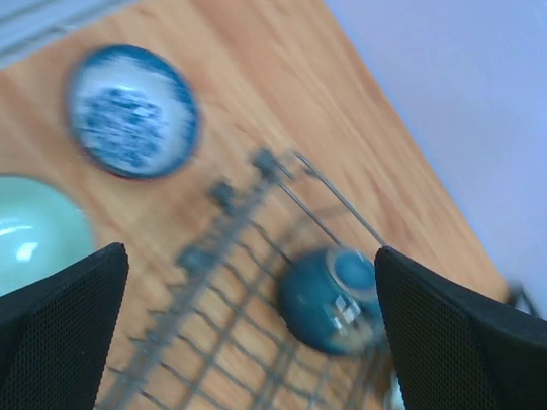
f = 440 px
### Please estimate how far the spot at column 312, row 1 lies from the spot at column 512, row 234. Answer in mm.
481 mm

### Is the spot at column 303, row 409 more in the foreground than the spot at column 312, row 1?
yes

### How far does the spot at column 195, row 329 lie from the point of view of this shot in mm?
426 mm

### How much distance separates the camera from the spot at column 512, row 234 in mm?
718 mm

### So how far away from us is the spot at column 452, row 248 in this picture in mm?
703 mm

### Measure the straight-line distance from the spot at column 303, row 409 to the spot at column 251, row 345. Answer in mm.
98 mm

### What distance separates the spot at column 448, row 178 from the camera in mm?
718 mm

